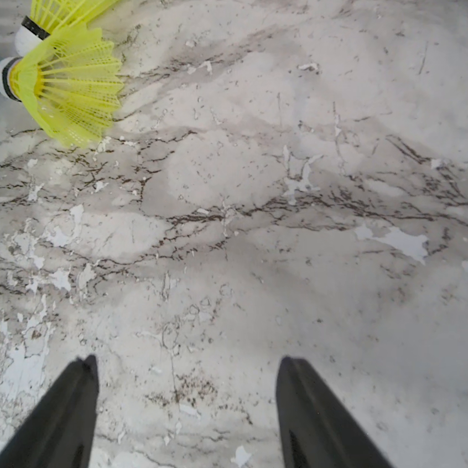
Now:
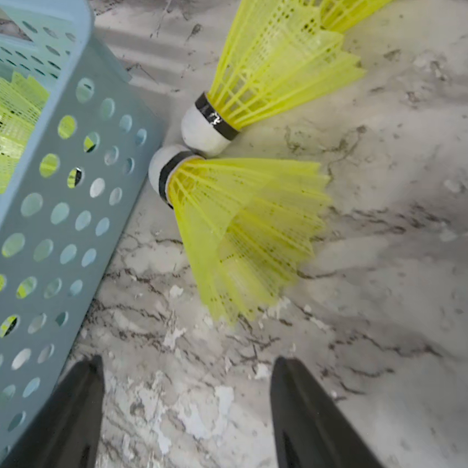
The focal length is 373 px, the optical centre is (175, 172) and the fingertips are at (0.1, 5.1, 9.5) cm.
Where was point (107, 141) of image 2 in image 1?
out of view
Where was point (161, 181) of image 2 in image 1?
[4, 79]
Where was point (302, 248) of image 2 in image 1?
[113, 104]
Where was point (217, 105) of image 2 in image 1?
[42, 24]
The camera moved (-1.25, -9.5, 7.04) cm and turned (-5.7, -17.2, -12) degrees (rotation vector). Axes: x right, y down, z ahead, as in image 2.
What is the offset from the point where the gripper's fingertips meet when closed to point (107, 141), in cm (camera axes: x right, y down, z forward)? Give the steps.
Match in image 1: out of view, so can't triangulate
Depth ≈ 16.0 cm
Right of the camera = (x - centre x) × depth / focal length = (107 - 175) × 16.0 / 373 = -2.9 cm
Down from the camera = (y - centre y) × depth / focal length = (141 - 172) × 16.0 / 373 = -1.3 cm
Offset = (right, down, depth) - fingertips = (-2.9, -1.3, 16.0) - (0.1, 5.1, 9.5) = (-3.0, -6.4, 6.5) cm
Would the fingertips close on that exact spot? no
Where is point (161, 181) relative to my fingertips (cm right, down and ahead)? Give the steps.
Match in image 1: (4, 79)
Lens distortion: small
Without the rotation = (4, 79) rotated by (5.7, 17.2, 12) degrees = (147, 26)
Shift in y = 26 - 181 = -155 px
Pixels from centre = 26 - 172 = -146 px
Depth = (focal length × move down - pixels from centre × move ahead) / shift = (373 × (-9.5) - (-146) × 7.04) / (-155) = (-3543.5 - (-1027.84)) / (-155) = -2515.66 / (-155) = 16.2 cm
Right of the camera = (x - centre x) × depth / focal length = (161 - 175) × 16.2 / 373 = -0.6 cm
Down from the camera = (y - centre y) × depth / focal length = (181 - 172) × 16.2 / 373 = 0.4 cm
Offset = (right, down, depth) - fingertips = (-0.6, 0.4, 16.2) - (0.1, 5.1, 9.5) = (-0.7, -4.7, 6.7) cm
Would the fingertips close on that exact spot? no
